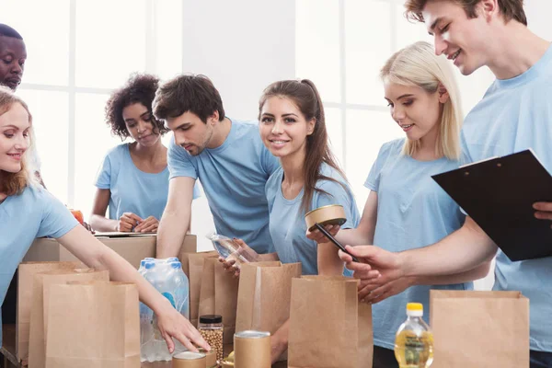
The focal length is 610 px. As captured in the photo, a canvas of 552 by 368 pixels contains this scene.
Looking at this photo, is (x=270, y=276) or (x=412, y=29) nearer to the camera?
(x=270, y=276)

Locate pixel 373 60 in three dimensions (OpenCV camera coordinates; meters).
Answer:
(0.86, -1.09, 5.36)

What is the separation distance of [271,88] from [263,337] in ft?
3.26

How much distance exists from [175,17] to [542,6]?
280 cm

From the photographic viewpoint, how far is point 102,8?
429cm

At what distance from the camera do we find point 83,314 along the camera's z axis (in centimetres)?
114

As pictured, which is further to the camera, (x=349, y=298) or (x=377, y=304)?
(x=377, y=304)

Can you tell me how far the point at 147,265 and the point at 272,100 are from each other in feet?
2.16

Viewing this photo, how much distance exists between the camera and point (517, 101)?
1344mm

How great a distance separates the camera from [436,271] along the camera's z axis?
56.0 inches

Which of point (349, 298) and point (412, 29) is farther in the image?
point (412, 29)

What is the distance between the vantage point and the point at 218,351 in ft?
4.62

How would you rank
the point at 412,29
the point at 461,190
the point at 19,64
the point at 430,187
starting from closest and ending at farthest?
the point at 461,190 → the point at 430,187 → the point at 19,64 → the point at 412,29

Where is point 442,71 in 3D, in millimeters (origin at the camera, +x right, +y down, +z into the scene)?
(461, -311, 1676)

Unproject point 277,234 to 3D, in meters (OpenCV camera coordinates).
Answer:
(0.00, 0.15, 1.83)

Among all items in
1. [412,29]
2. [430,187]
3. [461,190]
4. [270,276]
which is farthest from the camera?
[412,29]

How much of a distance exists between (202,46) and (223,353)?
3.08m

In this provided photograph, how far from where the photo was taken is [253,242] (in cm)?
234

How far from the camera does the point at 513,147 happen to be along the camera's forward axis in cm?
135

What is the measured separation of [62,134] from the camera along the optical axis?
13.8ft

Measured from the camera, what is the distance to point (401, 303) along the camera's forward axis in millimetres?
1688

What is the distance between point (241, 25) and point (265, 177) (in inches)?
89.6

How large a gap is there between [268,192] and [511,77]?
2.99 feet
